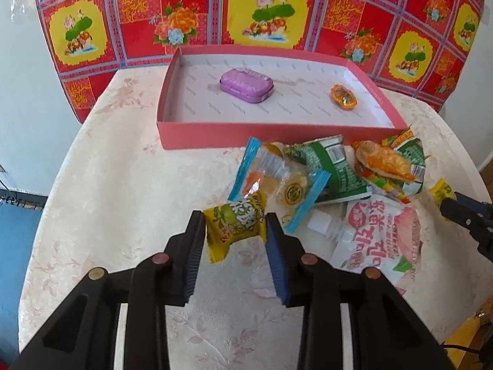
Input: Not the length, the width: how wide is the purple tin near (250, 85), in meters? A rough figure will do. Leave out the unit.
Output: 0.06
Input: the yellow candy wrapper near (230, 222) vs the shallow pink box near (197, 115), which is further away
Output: shallow pink box
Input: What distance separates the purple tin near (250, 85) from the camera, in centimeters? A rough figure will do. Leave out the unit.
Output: 23
